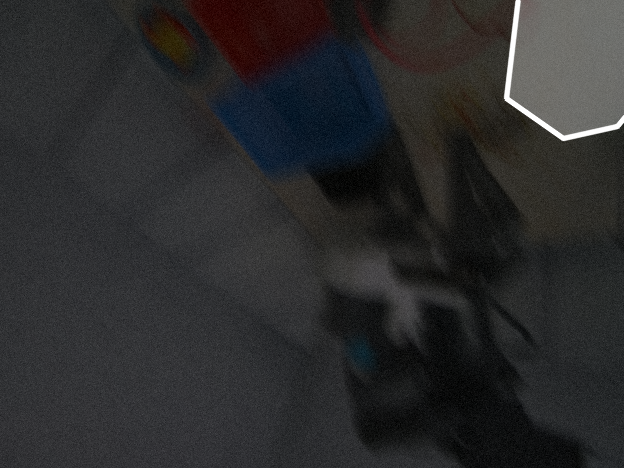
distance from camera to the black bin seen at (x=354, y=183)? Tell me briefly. Approximately 60.3 cm.
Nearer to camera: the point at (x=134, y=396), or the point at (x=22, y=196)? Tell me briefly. The point at (x=22, y=196), by the look of it.
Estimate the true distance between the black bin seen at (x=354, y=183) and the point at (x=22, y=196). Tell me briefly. Around 50.4 cm.
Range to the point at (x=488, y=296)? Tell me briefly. Roughly 18.5 cm.
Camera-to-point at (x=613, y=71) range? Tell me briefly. The depth is 31.5 cm.
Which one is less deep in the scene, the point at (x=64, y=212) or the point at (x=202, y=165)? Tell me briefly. The point at (x=64, y=212) is closer.
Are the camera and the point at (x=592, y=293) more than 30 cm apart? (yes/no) yes
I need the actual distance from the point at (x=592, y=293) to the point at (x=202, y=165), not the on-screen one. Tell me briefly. Around 83.1 cm.
